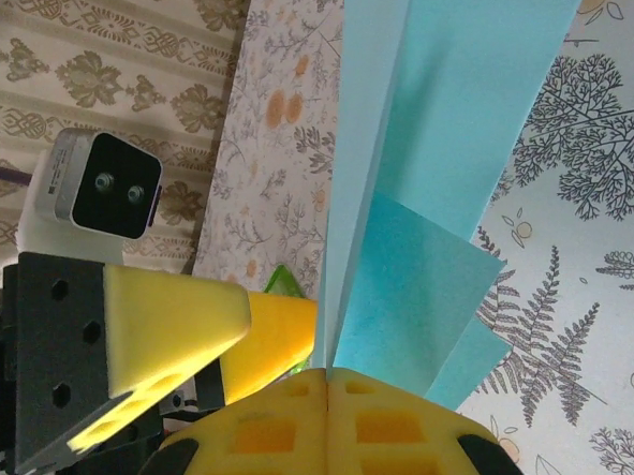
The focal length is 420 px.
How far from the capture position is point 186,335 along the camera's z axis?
114 mm

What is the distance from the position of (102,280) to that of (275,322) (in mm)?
94

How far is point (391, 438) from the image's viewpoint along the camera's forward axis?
0.073m

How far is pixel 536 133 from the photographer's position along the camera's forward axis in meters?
0.189

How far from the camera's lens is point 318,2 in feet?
1.214

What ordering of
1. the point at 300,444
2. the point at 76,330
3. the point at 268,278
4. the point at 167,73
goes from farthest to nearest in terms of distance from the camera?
the point at 167,73, the point at 268,278, the point at 76,330, the point at 300,444

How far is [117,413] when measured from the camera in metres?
0.115

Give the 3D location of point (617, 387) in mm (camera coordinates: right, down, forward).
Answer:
(112, 56, 155)

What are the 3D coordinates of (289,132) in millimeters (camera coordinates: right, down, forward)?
(-26, -99, 394)

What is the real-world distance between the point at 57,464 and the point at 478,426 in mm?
123

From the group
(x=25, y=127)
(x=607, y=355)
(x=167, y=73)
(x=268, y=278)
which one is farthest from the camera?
(x=167, y=73)

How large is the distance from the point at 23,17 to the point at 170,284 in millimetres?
534

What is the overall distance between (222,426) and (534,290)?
0.531 feet

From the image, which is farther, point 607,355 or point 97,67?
point 97,67

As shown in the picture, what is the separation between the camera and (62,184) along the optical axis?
175mm

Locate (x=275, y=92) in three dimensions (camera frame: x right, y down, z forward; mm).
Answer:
(-43, -149, 428)

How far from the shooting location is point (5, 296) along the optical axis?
0.128 m

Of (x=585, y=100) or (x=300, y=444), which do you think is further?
(x=585, y=100)

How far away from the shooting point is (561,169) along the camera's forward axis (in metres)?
0.179

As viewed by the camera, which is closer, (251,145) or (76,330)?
(76,330)

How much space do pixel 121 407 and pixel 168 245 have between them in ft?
1.829

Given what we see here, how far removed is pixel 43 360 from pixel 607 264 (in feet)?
0.636

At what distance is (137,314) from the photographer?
0.363ft
